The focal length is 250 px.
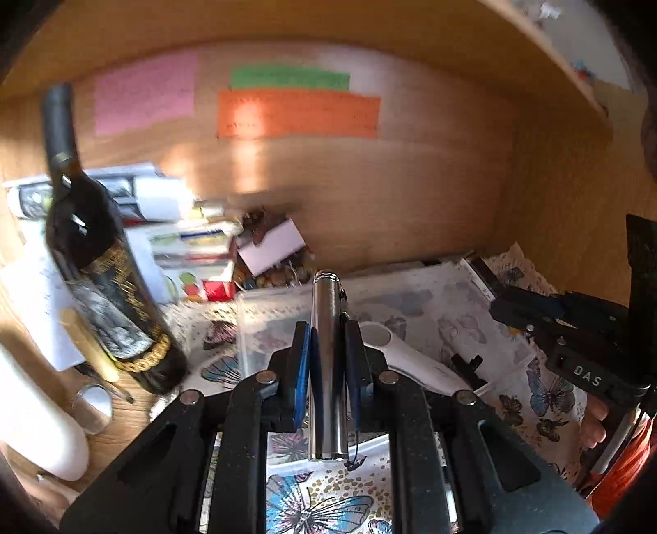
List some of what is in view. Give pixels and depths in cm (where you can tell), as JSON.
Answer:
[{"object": "slim silver metal cylinder", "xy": [327, 361], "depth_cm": 10.6}, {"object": "clear plastic compartment box", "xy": [262, 325]}, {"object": "dark wine bottle", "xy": [98, 262]}]

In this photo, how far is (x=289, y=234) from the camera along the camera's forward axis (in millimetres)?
280

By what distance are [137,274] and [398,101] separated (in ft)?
1.18

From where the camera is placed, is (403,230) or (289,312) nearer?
(289,312)

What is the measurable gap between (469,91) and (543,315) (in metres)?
0.36

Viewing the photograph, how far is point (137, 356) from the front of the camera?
0.16 metres

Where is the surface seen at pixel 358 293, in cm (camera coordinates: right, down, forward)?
(3.9, 3.7, 34.1)

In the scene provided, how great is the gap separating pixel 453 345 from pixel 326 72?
36.8cm

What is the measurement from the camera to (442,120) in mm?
311

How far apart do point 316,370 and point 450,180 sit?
0.39 meters

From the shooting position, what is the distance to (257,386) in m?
0.07

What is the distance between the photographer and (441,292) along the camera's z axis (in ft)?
1.18

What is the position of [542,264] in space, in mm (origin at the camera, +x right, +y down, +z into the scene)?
(393, -2, 343)

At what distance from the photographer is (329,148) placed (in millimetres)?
302

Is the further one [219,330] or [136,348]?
[219,330]

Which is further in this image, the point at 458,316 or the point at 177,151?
the point at 458,316

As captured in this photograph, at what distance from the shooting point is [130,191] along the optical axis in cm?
15.0

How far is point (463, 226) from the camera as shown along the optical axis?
1.449 ft
